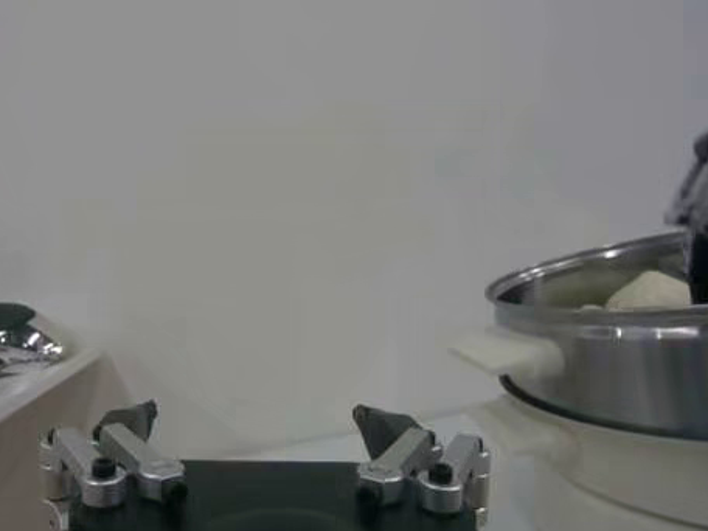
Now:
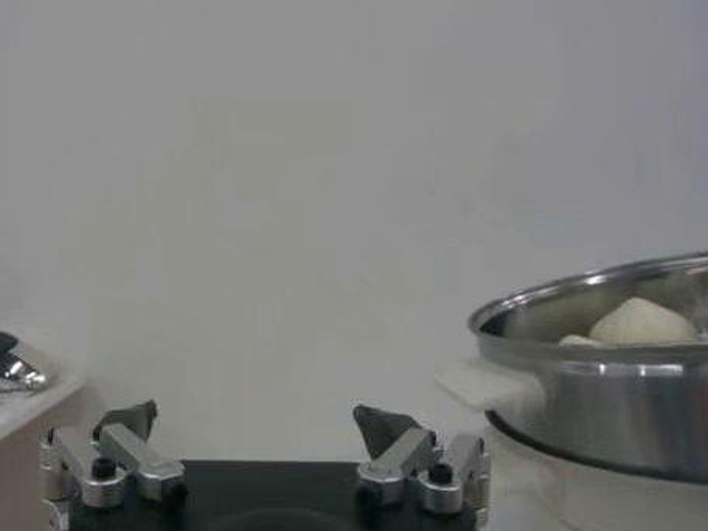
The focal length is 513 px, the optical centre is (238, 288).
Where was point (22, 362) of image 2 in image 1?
[39, 333]
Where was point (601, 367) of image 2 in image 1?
[618, 331]
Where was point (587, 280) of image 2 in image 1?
[604, 253]
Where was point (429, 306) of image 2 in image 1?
[441, 281]
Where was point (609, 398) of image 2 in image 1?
[625, 361]
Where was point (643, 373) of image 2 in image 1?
[659, 336]
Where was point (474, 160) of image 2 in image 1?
[489, 136]
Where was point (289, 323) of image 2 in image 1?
[302, 297]
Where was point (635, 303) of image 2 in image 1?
[651, 276]
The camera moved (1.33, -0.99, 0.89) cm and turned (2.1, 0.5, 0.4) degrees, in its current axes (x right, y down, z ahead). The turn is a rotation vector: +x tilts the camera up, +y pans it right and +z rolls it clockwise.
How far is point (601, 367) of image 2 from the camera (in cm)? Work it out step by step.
In image 1: (618, 331)
Lens distortion: small
Without the rotation = (618, 331) rotated by (-2.1, -0.5, -0.4) degrees = (613, 347)
Shift in y = 347 − 367 = -20 px
Pixels from centre = 347 − 288 = 59 px
Depth = (focal length × move down − pixels from centre × move ahead) ÷ shift = (513 × (-0.99) − 59 × 0.89) ÷ (-20) = (-507.87 − 52.51) ÷ (-20) = -560.38 ÷ (-20) = 28.0 cm
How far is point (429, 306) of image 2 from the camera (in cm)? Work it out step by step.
In image 1: (441, 281)
Lens distortion: small
Without the rotation = (441, 281) rotated by (-2.1, -0.5, -0.4) degrees = (436, 298)
Shift in y = 298 − 306 = -8 px, too small to triangulate
Depth ≈ 70.0 cm
